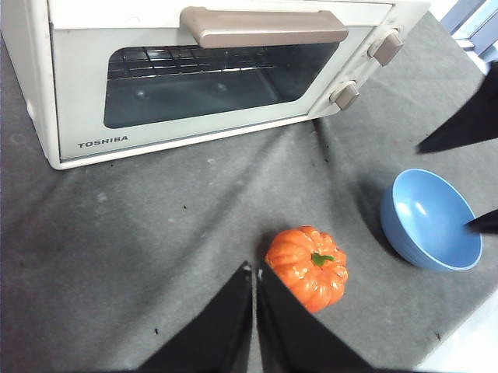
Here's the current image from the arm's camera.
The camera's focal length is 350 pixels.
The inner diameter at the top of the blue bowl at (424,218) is 12.7 cm.
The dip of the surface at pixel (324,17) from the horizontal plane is 4 degrees.
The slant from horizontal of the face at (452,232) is 63 degrees.
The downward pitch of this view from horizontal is 52 degrees.
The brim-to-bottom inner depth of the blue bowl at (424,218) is 5.5 cm.
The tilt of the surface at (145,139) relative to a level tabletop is 90 degrees.
